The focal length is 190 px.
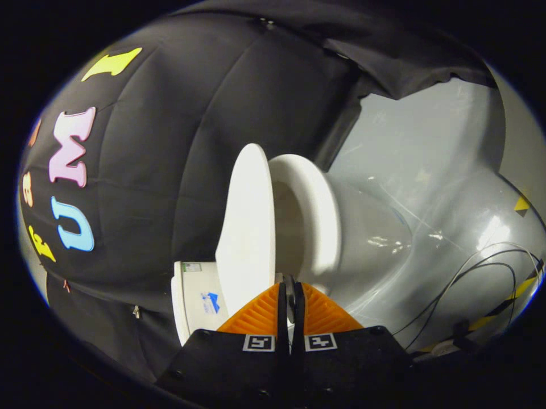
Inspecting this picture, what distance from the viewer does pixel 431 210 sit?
0.258m

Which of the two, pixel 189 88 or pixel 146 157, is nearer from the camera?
pixel 189 88

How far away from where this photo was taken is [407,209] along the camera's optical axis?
315 mm

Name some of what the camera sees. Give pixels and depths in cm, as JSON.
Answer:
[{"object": "glossy grey floor", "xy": [434, 170], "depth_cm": 26.2}]

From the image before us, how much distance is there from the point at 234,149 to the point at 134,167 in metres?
0.339

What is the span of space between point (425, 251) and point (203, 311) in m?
0.503

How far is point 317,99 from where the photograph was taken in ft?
1.691

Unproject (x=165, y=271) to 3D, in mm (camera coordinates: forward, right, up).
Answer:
(746, -532, -361)

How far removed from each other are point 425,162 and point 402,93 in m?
0.272

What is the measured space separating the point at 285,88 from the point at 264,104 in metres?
0.092

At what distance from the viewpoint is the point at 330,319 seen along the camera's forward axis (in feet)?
0.264

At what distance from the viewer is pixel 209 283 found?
0.436 meters

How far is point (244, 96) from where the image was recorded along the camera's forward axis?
0.451 metres

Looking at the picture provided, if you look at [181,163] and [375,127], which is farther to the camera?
[181,163]

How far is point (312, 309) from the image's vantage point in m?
0.094

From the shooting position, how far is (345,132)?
1.886 ft

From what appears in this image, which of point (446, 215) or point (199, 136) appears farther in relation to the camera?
point (199, 136)

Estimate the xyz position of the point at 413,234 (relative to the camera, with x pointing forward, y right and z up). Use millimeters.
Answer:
(285, 272, -66)
